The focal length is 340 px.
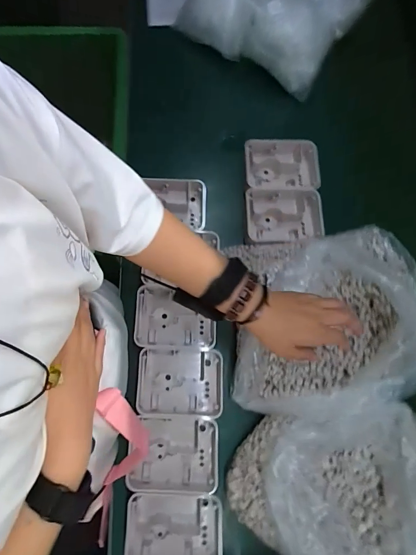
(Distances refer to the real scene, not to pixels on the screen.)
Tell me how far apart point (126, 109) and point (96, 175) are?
634 mm

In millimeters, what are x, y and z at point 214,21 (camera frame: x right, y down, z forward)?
(9, -510, 674)

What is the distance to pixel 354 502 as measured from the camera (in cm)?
52.0

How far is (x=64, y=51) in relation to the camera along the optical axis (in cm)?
66.6

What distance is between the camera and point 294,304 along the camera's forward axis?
1.392 feet

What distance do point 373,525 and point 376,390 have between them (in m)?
0.196

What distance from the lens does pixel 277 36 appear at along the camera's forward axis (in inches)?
24.38

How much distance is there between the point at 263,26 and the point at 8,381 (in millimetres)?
697

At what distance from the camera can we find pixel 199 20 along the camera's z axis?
0.682 metres

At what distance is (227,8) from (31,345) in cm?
73.3

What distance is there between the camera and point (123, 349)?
0.445 metres

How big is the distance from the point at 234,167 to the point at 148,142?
25.8 cm

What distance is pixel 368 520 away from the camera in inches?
19.64

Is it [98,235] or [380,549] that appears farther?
[380,549]

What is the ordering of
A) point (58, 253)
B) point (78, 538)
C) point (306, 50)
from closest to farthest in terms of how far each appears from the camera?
point (58, 253), point (306, 50), point (78, 538)

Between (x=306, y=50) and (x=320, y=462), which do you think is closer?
(x=320, y=462)

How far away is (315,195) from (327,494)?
46.1 cm

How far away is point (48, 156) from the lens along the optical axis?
213 mm

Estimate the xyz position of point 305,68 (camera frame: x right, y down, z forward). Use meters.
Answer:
(0.180, -0.399, 0.665)

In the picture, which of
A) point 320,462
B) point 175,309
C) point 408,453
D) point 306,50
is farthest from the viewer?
point 306,50

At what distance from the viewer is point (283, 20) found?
600 mm

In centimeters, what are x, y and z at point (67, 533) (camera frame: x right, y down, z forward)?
(-31.8, 56.9, 74.3)

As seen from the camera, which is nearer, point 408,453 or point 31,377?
point 31,377
